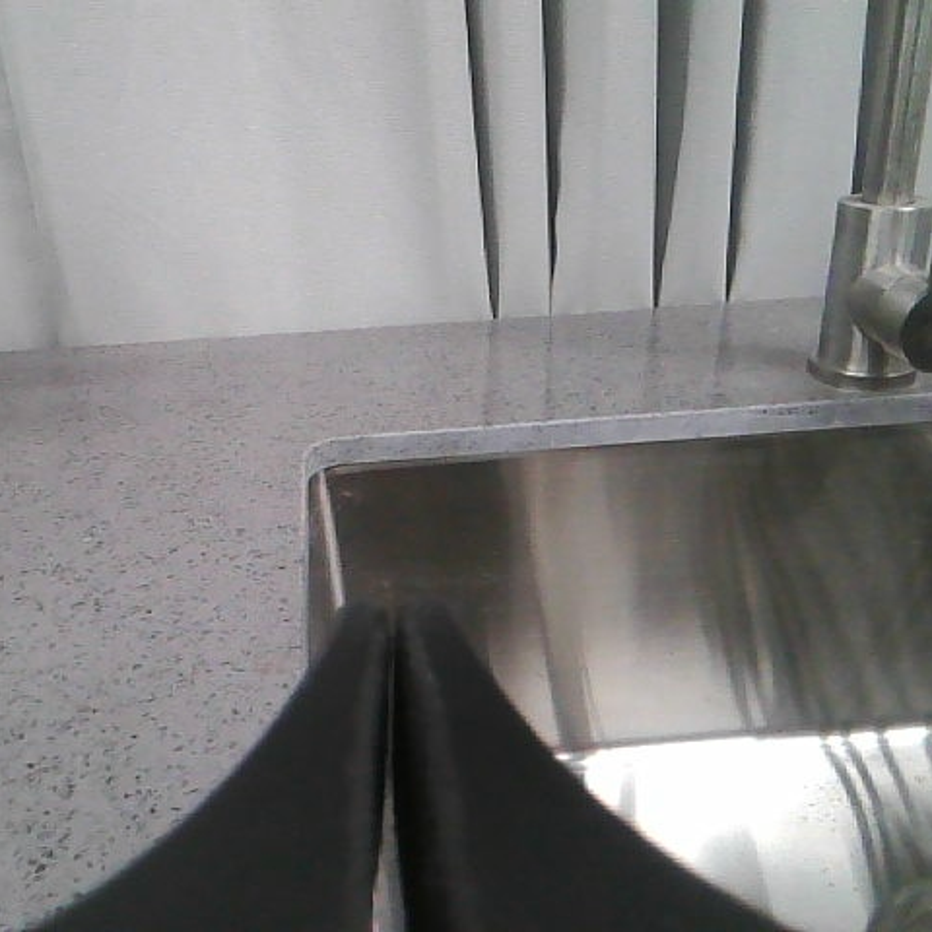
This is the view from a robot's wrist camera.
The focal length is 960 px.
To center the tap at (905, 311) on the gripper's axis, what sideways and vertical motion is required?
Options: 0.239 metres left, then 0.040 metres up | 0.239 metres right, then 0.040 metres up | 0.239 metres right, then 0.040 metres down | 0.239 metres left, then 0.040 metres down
0.239 metres right, then 0.040 metres down
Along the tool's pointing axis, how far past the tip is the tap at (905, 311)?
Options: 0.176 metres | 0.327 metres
0.327 metres
